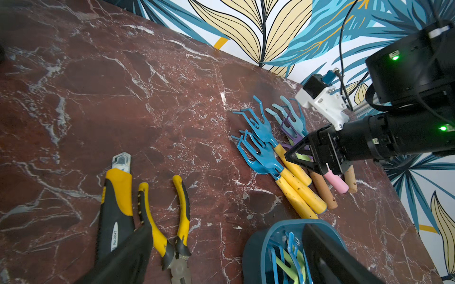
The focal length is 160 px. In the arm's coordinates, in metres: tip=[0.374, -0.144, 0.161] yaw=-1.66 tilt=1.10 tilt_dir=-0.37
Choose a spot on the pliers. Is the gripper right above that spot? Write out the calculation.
Pliers: at (174, 255)
Spot straight below the gripper: (175, 240)
Error right in the picture ≈ 0.001 m
Error up in the picture ≈ -0.016 m
Picture right, in the arm's axes = (cos(yaw), sin(yaw)) = (cos(-1.66), sin(-1.66)) = (-0.089, -0.996)
Picture up, in the arm's axes = (-sin(yaw), cos(yaw)) = (0.996, -0.089)
Move = error right × picture right + error up × picture up = 0.001 × (-0.089, -0.996) + (-0.016) × (0.996, -0.089) = (-0.016, 0.000) m
Goal = tip + move = (0.374, -0.144) + (-0.016, 0.000) = (0.358, -0.144) m
Length of the move = √((-0.016)² + 0.000²) = 0.016 m
Lined up (within 0.02 m)? 0.016 < 0.02, so yes
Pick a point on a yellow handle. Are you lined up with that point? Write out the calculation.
Yellow handle: at (316, 203)
Spot straight below the gripper: (175, 240)
Error right in the picture ≈ 0.247 m
Error up in the picture ≈ 0.057 m
Picture right, in the arm's axes = (cos(yaw), sin(yaw)) = (cos(-1.66), sin(-1.66)) = (-0.089, -0.996)
Picture up, in the arm's axes = (-sin(yaw), cos(yaw)) = (0.996, -0.089)
Move = error right × picture right + error up × picture up = 0.247 × (-0.089, -0.996) + 0.057 × (0.996, -0.089) = (0.035, -0.251) m
Goal = tip + move = (0.374, -0.144) + (0.035, -0.251) = (0.409, -0.395) m
Length of the move = √(0.035² + (-0.251)²) = 0.253 m
Lined up (within 0.02 m)? 0.253 ≥ 0.02, so no
